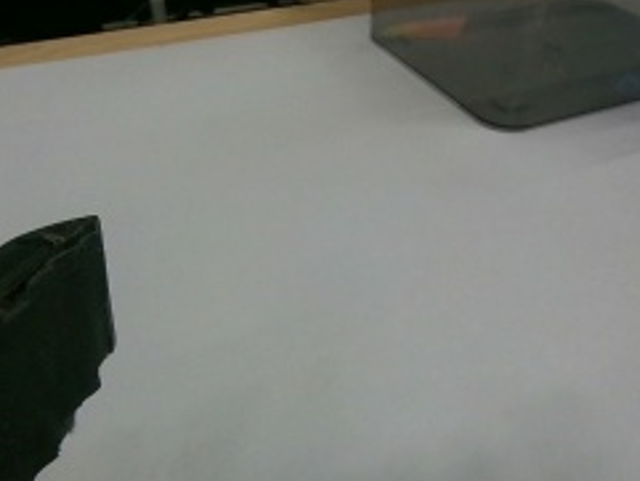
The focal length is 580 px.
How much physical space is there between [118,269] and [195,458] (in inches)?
3.64

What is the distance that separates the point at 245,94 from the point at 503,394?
239 millimetres

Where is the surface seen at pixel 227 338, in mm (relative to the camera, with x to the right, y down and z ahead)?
(-33, 35, 208)

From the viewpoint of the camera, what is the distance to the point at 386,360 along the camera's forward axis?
0.655ft

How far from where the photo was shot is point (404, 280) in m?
0.23

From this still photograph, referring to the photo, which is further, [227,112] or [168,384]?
[227,112]

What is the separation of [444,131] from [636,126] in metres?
0.11

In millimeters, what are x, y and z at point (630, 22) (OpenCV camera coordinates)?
(165, -116, 295)

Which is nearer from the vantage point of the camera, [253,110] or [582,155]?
[582,155]

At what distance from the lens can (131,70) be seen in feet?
1.24

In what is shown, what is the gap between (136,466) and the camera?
0.566ft

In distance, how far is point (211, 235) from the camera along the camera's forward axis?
0.25 metres

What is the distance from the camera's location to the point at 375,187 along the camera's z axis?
27.6 centimetres

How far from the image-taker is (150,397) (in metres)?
0.19

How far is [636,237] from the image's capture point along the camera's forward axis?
0.24 meters

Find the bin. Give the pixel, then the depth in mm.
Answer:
(574,22), 280 mm

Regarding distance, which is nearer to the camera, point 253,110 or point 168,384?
point 168,384

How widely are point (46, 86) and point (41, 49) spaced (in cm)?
12.1
